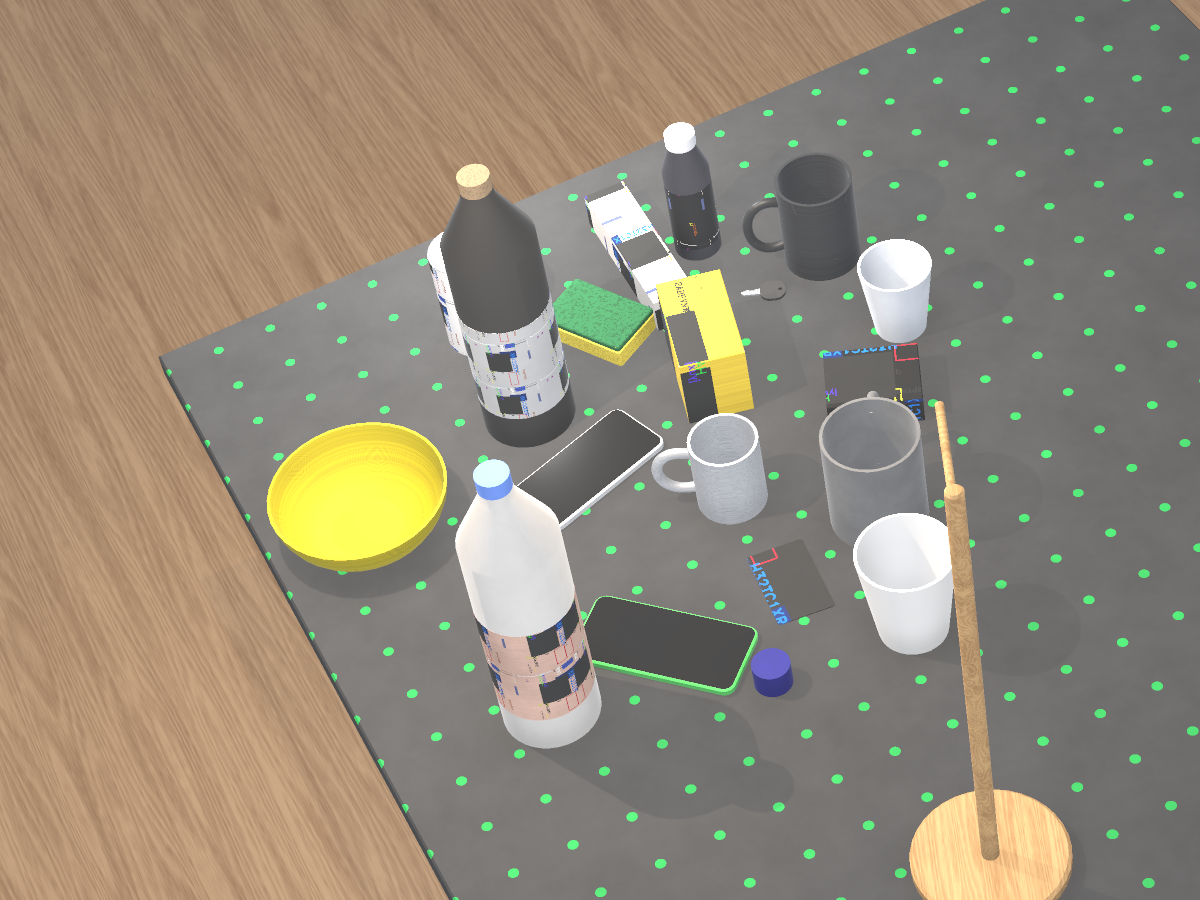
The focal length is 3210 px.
> Less than 5 metres from the camera: is that where the phone seen at (592,465) is?
1: No 2: Yes
2
> So how far away from us is the mug seen at (871,464) in this picture?
1: 2.92 metres 2: 0.35 metres 3: 0.71 metres 4: 1.44 metres
1
> Give me the depth of the spot at (175,567).
1: 19.67 metres 2: 4.07 metres 3: 8.95 metres
2
> What's the z-distance of the sponge seen at (602,322) from the camera?
1: 1.18 metres 2: 3.09 metres 3: 1.91 metres 4: 0.73 metres
2
> Compute the depth of the bowl seen at (358,496) in camera coordinates.
1: 3.01 metres 2: 6.26 metres 3: 1.45 metres
1
> Roughly how far is the mug seen at (871,464) from the sponge seen at (602,322) in the actual scene?
1: 0.64 metres 2: 0.33 metres 3: 0.46 metres 4: 0.90 metres
2
> Camera-to-spot at (339,454) range?
1: 4.62 metres 2: 3.02 metres
2
